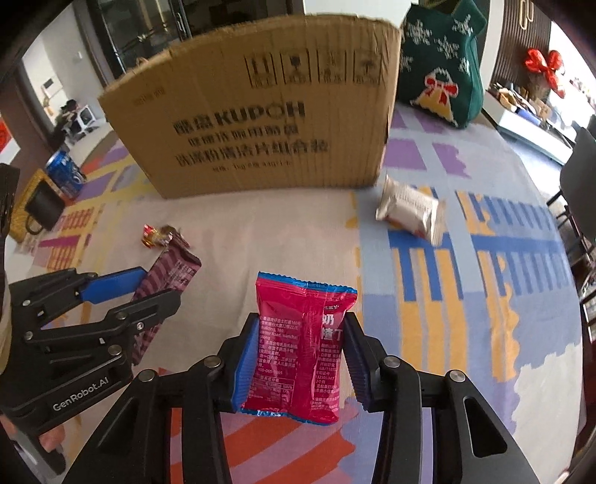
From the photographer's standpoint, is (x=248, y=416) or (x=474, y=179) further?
(x=474, y=179)

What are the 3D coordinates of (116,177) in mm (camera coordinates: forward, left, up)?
(287, 325, 139)

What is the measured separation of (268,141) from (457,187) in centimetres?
20.2

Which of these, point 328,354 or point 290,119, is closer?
point 328,354

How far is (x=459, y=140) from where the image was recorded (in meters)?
0.241

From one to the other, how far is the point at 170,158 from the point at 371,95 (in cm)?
17.3

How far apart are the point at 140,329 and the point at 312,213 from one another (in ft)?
0.528

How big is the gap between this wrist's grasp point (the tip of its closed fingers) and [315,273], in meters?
0.051

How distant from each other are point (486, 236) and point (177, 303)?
0.273m

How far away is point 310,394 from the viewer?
3.84 inches

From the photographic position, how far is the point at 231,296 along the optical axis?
0.559 feet

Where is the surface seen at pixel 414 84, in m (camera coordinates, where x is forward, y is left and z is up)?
(0.234, -0.163, 0.250)

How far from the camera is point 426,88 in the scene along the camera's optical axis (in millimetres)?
225

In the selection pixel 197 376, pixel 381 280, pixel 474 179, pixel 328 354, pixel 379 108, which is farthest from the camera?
pixel 474 179

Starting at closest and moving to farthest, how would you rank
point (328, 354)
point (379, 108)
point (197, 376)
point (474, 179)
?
point (197, 376) < point (328, 354) < point (379, 108) < point (474, 179)

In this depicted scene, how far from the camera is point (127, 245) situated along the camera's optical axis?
0.683ft

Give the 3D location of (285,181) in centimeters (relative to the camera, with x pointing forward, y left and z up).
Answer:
(20.2, 1.5, 6.9)

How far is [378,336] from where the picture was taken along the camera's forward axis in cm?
14.7

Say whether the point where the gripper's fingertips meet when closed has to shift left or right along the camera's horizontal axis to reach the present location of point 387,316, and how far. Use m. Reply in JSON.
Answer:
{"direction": "right", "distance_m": 0.061}

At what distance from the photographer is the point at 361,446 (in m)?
0.112

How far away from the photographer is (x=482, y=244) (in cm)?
16.9

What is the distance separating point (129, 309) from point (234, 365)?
7.4 centimetres

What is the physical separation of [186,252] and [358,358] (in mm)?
124

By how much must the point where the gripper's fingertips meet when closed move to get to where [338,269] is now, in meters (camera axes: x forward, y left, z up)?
(0.044, -0.027, 0.027)

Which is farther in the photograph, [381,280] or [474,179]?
[474,179]

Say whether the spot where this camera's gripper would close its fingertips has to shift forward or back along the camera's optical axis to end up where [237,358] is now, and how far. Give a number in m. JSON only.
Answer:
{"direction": "back", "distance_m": 0.052}

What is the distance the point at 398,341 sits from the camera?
143 millimetres
